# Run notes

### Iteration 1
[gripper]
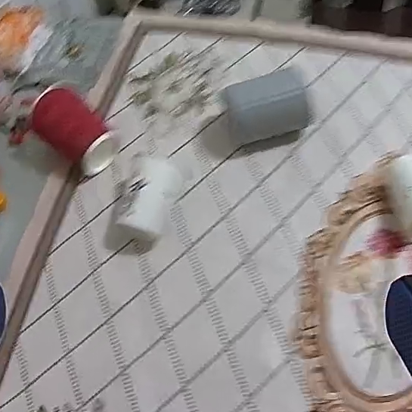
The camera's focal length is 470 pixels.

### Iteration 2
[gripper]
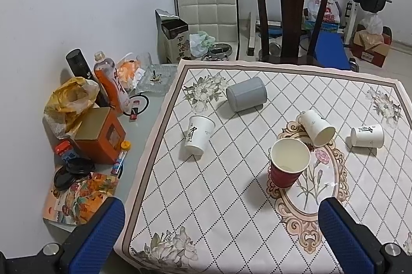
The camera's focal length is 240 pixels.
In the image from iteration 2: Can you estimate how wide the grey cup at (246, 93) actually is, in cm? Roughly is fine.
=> Maybe 8 cm.
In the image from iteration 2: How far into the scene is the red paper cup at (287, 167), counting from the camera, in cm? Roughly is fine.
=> It's about 49 cm away.
